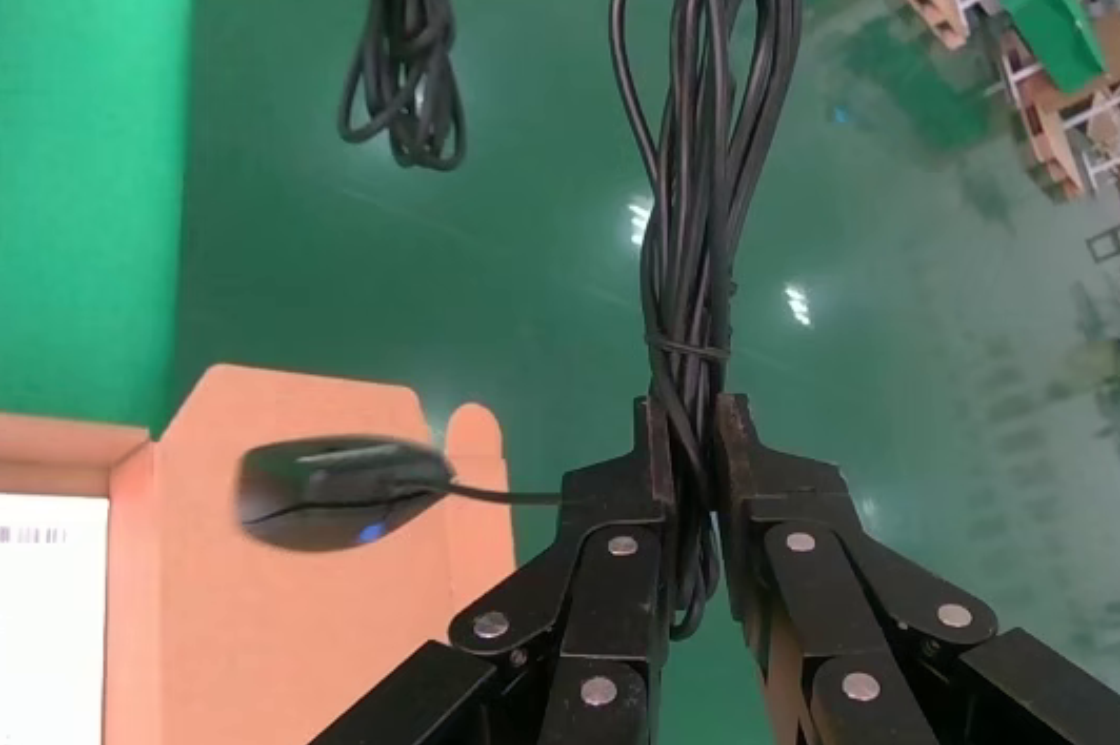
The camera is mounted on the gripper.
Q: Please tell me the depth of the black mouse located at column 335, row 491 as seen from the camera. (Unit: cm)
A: 51.9 cm.
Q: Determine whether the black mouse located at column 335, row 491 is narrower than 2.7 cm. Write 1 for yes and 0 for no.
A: 0
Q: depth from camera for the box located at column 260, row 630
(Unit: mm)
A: 469 mm.
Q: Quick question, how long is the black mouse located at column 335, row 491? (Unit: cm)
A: 12.3 cm.
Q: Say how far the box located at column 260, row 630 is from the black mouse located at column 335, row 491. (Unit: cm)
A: 8.7 cm.
